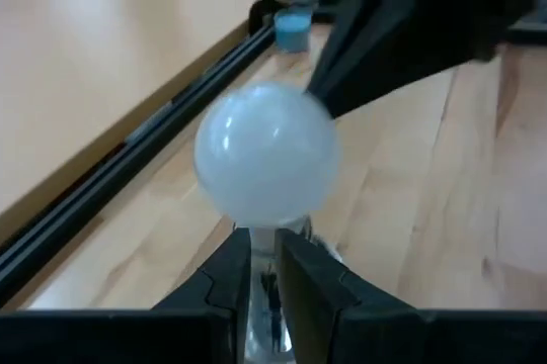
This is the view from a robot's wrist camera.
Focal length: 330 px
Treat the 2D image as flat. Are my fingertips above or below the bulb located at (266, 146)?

below

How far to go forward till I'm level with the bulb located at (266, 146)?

0.012 metres

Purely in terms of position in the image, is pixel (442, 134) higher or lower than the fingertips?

higher

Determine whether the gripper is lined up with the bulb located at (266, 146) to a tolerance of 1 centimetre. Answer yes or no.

no

